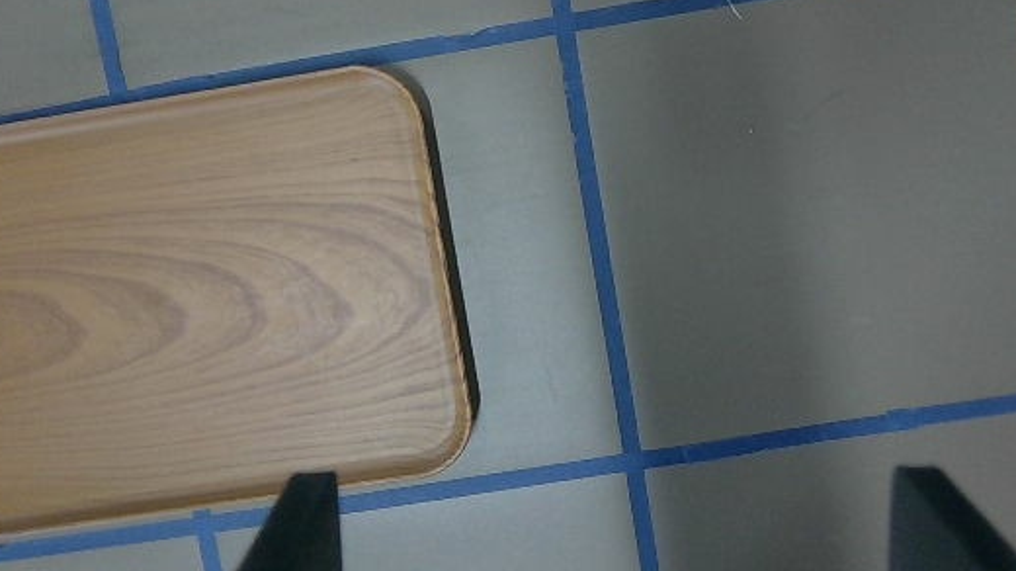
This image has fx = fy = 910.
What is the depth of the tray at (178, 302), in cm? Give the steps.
Actual span ≈ 22.4 cm
Edge pixels: (143, 102), (204, 502)
Apparent span = √((204 − 143)² + (502 − 102)²) = 405 px
Distance = focal length × actual span ÷ apparent span = 910 × 22.4 ÷ 405 = 50.3 cm
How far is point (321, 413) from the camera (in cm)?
49.8
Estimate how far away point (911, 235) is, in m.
0.483
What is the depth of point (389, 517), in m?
0.504
